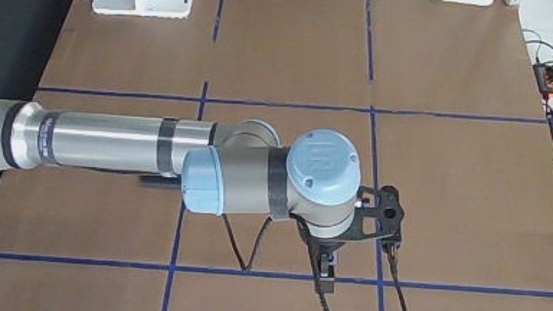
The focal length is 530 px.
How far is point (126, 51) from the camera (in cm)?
134.7
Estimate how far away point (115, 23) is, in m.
1.400
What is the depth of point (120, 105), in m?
1.247
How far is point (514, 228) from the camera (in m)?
1.070
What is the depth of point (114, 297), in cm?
99.3
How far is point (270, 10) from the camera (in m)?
1.435
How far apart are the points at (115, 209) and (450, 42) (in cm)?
91.0
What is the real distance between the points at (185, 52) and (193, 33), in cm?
6.2
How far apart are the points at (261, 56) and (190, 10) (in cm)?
25.0
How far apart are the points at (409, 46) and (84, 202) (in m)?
0.861
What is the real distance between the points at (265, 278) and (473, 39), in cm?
81.8
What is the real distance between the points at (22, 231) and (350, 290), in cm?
65.9
